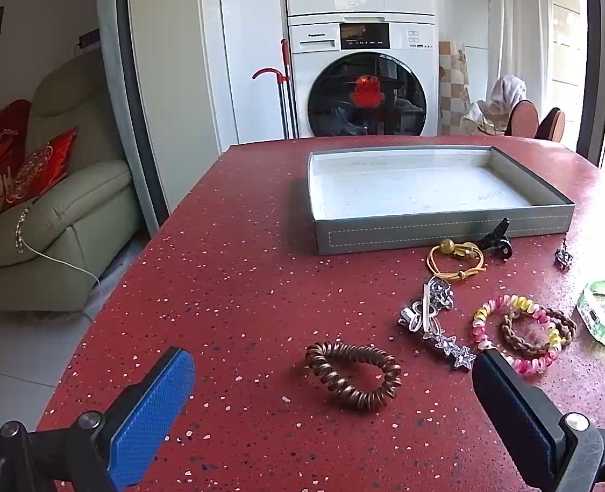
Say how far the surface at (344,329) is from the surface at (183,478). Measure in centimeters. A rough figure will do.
Roughly 15 cm.
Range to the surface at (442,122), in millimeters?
Roughly 1330 mm.
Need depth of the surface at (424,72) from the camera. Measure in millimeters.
Roughly 1161 mm.
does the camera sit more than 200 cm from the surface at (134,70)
No.
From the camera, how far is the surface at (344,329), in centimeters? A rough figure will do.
Roughly 23 cm.
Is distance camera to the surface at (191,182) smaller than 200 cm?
Yes.
